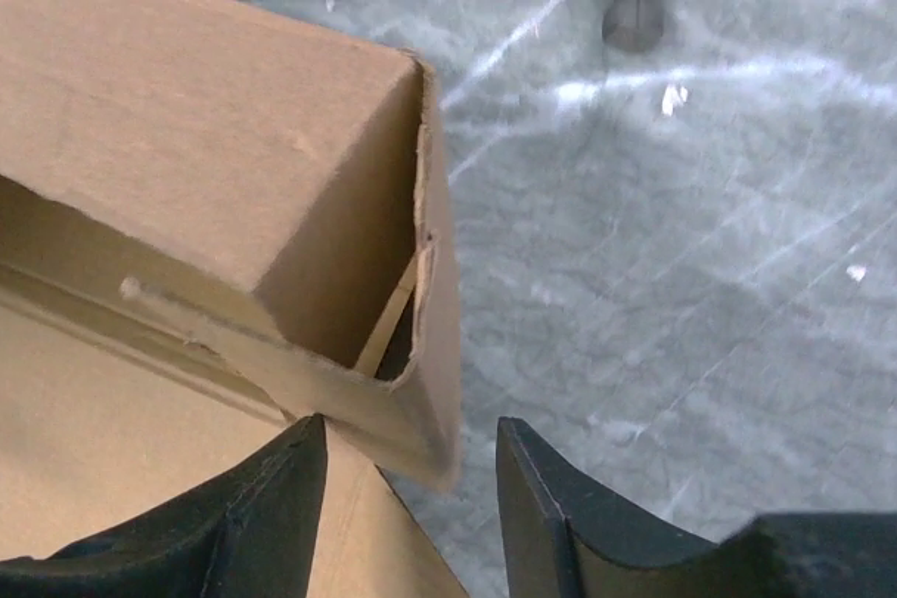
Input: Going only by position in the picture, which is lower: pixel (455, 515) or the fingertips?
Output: pixel (455, 515)
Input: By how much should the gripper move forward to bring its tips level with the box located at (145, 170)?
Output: 1.1 centimeters
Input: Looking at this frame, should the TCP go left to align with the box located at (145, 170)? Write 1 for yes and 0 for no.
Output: 1
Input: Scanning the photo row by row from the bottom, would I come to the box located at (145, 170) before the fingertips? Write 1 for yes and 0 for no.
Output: 0
